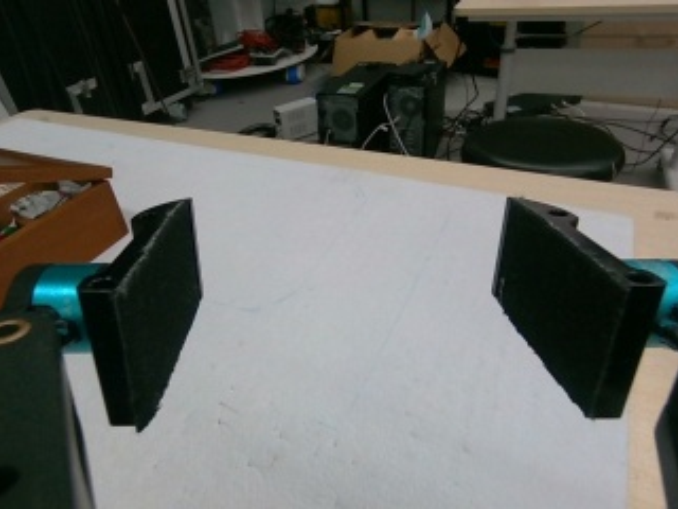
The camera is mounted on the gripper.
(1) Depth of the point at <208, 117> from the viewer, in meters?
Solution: 2.681 meters
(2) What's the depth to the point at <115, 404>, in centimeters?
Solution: 7.7 centimeters
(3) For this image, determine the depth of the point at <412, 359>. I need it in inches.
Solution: 10.2 inches
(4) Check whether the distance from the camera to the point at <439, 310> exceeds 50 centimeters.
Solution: No
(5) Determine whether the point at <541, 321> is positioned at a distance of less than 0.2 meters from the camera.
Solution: Yes
